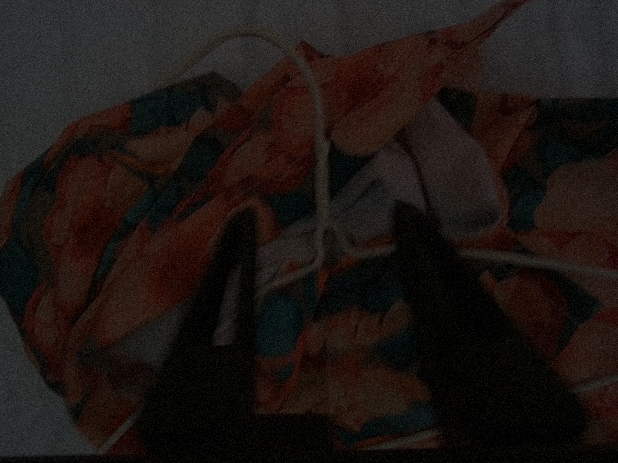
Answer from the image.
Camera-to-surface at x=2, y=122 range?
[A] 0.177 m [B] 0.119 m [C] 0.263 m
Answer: [C]
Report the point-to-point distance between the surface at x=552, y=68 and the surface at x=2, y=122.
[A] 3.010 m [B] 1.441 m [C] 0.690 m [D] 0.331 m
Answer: [D]
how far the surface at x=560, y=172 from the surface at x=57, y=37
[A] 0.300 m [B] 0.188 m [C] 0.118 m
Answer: [A]
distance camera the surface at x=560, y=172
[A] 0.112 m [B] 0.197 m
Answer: [B]
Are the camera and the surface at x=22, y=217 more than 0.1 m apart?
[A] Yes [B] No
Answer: [A]
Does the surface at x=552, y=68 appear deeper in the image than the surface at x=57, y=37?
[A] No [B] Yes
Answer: [A]
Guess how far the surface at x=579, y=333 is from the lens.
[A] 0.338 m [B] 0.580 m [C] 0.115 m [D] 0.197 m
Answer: [D]
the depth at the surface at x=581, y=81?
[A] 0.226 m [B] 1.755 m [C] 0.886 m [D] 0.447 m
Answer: [A]
